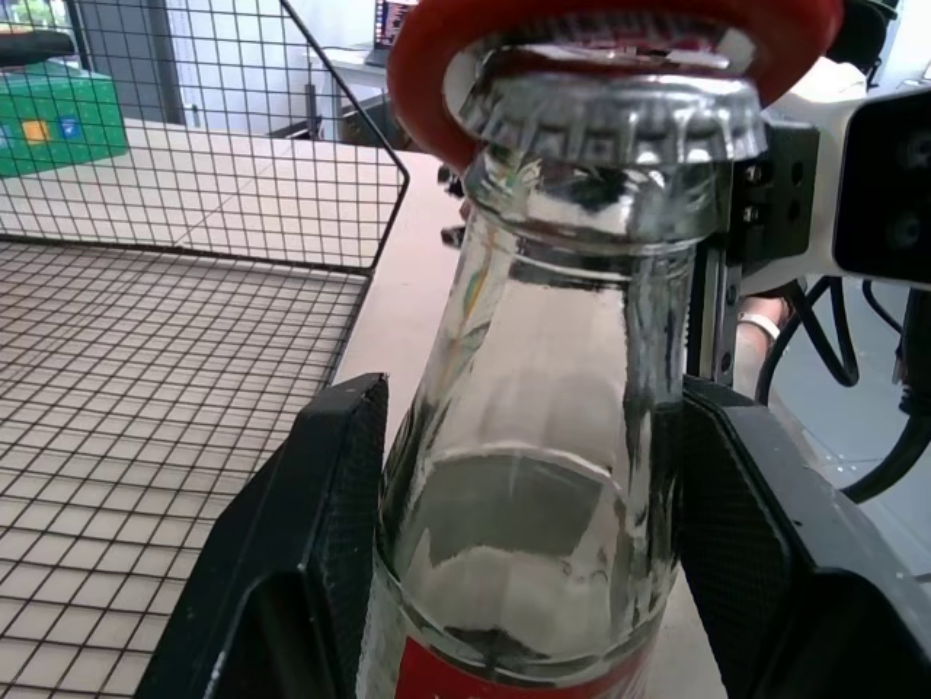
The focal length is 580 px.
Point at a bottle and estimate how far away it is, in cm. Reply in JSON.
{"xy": [592, 243], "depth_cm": 7.2}
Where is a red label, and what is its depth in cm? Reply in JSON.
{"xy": [425, 677], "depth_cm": 8.3}
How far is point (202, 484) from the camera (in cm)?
23.4
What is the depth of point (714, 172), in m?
0.07
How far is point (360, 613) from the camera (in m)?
0.08
